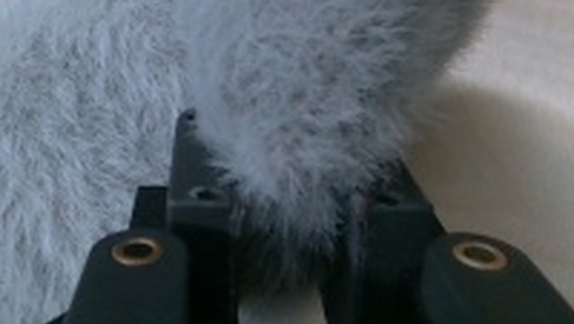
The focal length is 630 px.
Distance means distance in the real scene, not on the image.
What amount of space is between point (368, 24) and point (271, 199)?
0.03 meters

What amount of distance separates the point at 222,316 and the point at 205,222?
0.01m

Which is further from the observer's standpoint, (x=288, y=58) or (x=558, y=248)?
(x=558, y=248)

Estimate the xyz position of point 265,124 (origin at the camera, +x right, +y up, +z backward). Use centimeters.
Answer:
(-0.3, 0.5, -8.1)

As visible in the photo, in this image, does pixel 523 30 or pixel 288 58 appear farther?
pixel 523 30

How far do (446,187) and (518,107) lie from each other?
0.03m

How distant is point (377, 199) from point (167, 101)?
35 millimetres

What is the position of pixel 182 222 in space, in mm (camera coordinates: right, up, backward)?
(-13, -7, -75)

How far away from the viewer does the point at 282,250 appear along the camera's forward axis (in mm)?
87

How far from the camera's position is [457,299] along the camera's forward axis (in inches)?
2.57

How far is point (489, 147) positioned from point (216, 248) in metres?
0.10

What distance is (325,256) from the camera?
3.48 inches

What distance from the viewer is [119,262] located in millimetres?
67

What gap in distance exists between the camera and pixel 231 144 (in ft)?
0.28

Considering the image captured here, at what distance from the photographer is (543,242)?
14.8cm

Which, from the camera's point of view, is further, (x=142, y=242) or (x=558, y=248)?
(x=558, y=248)

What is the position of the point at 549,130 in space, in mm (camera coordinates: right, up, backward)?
(61, 8, -155)

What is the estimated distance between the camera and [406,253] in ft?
0.25

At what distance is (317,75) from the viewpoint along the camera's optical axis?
0.08 m

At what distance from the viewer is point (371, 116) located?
82 millimetres
